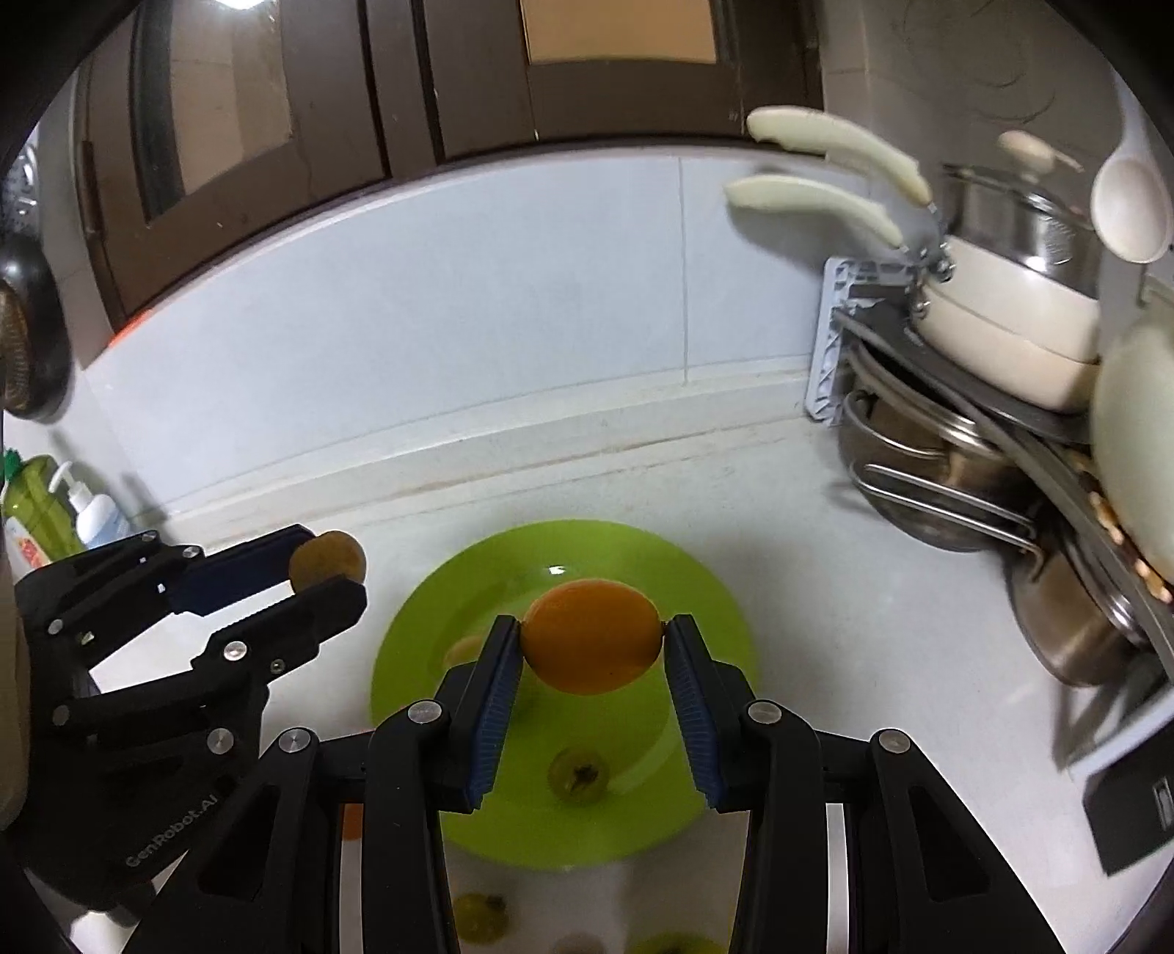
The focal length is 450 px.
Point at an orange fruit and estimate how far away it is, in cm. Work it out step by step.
Location: (588, 634)
Endpoints: (521, 636), (661, 636)
Span in the image = 661 − 521 = 140 px
Physical span ≈ 3.7 cm
Distance from the camera = focal length × physical span / span in the image = 450 × 3.7 / 140 = 11.9 cm
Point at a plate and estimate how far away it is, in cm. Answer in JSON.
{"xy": [523, 826], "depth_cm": 17.6}
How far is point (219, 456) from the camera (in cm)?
32.6
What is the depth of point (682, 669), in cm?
9.8
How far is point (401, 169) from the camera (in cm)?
26.8
